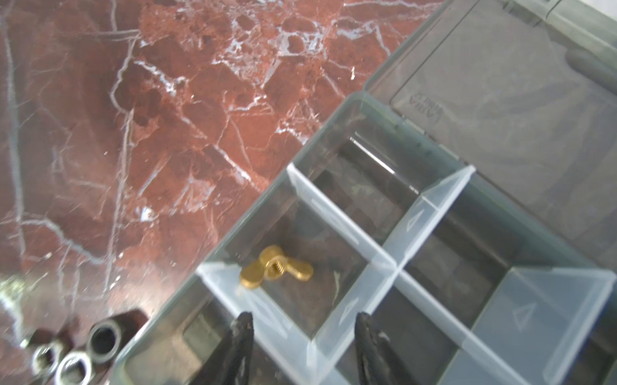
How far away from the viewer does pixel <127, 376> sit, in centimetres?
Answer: About 10.8 centimetres.
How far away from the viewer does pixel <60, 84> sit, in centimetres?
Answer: About 20.3 centimetres.
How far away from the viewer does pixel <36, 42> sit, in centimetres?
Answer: About 21.4 centimetres.
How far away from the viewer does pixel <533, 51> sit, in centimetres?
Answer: About 20.0 centimetres.
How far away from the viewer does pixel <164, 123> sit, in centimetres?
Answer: About 19.2 centimetres.
